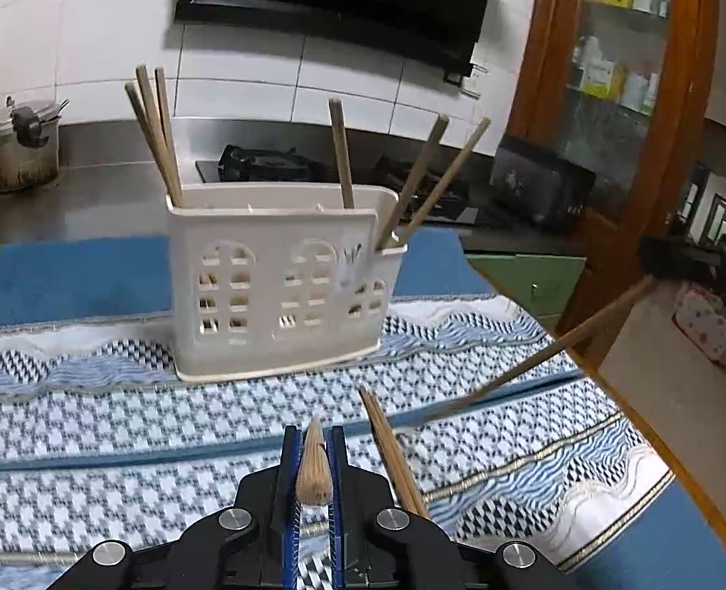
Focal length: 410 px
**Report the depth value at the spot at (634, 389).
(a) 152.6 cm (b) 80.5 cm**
a

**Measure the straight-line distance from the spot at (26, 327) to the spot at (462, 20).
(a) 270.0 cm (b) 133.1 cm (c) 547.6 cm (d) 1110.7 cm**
b

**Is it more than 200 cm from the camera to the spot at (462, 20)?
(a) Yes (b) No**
b

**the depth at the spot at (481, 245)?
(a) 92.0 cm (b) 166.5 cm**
a

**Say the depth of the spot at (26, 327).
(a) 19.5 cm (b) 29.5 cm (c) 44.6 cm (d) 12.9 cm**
b

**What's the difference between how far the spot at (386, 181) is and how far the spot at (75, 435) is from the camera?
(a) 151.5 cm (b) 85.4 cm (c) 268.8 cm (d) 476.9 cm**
b

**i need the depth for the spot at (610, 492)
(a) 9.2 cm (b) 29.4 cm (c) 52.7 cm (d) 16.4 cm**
b

